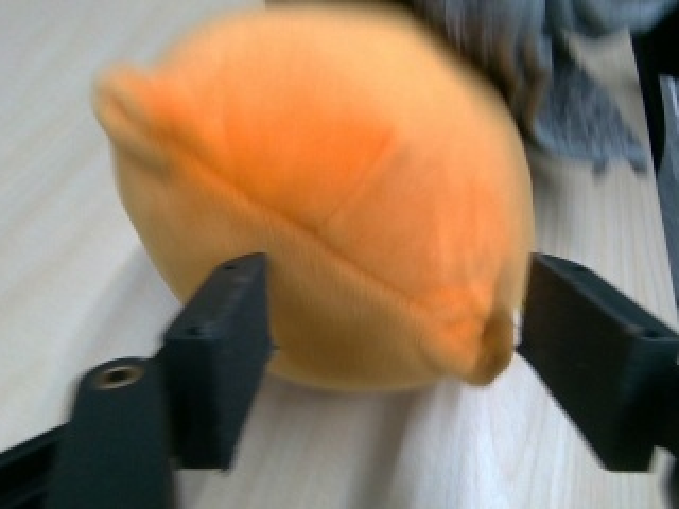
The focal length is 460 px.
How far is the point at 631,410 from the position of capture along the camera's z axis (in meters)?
0.07

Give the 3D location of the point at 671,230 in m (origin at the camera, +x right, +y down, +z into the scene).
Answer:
(0.817, -0.060, 1.095)

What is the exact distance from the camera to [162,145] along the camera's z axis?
9.9cm

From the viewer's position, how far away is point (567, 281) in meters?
0.08

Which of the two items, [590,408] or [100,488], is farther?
[590,408]

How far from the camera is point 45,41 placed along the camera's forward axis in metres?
0.29

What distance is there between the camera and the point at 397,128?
9.9 centimetres

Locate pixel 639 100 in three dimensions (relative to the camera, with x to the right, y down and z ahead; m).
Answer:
(0.192, -0.099, 0.286)

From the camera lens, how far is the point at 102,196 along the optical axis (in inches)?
8.55

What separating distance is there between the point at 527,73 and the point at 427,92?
0.07 meters

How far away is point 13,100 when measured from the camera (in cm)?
25.4

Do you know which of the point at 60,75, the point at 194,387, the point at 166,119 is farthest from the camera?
the point at 60,75

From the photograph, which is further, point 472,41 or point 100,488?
point 472,41

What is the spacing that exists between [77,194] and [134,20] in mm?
157

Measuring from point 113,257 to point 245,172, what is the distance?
0.412ft

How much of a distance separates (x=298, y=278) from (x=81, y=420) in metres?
0.05

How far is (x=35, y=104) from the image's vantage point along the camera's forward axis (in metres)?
0.25

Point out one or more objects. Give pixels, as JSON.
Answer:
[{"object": "cloth", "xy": [584, 117]}]
